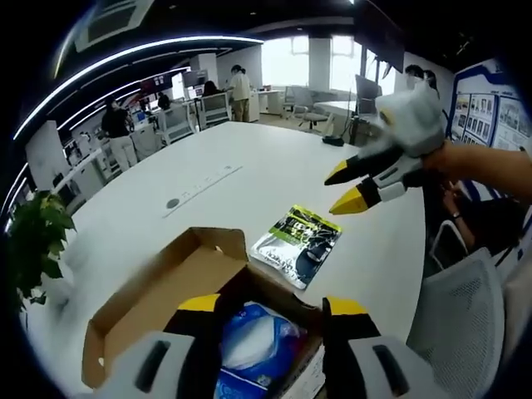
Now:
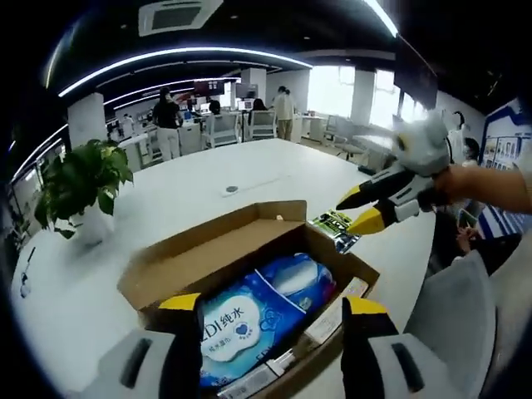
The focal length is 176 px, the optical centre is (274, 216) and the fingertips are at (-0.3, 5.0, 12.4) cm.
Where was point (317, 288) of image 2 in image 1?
[277, 357]
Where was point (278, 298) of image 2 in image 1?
[231, 377]
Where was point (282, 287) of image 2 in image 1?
[233, 357]
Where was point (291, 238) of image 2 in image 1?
[235, 285]
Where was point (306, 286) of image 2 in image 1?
[262, 356]
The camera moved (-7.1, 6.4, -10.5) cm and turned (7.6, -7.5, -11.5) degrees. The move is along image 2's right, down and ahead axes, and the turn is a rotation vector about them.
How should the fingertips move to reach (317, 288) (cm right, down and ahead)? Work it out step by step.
In image 1: (277, 357)
Lens distortion: too large to triangulate
Estimated depth ≈ 22.5 cm
Right of the camera ≈ 6.1 cm
Down from the camera ≈ 10.1 cm
Offset = (right, down, depth) − fingertips = (6.1, 10.1, 22.5) − (-0.3, 5.0, 12.4) = (6.4, 5.1, 10.1) cm
Would the fingertips close on that exact spot? no
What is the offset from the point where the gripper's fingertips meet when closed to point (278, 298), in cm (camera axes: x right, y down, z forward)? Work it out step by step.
In image 1: (231, 377)
Lens distortion: too large to triangulate
Estimated depth ≈ 21.5 cm
Right of the camera ≈ 0.6 cm
Down from the camera ≈ 10.9 cm
Offset = (right, down, depth) − fingertips = (0.6, 10.9, 21.5) − (-0.3, 5.0, 12.4) = (0.9, 5.9, 9.1) cm
Would the fingertips close on that exact spot? no
